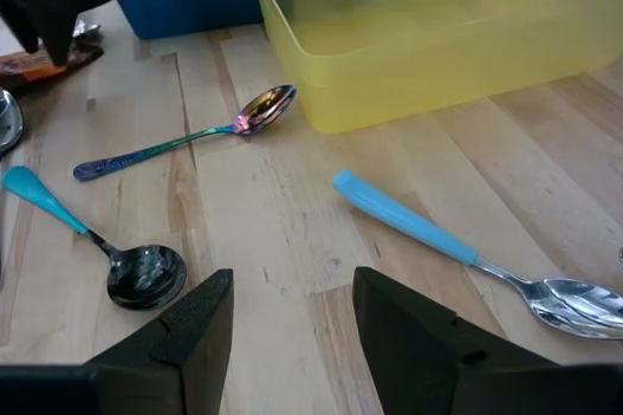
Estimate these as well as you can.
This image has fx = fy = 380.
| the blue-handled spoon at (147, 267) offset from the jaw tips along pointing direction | 8.9 centimeters |
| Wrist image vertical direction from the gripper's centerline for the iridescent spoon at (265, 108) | up |
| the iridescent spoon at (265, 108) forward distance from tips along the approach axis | 19.3 centimeters |
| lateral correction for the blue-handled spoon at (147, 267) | left |
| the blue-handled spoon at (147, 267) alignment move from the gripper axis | left: 7.2 centimeters; down: 4.2 centimeters |
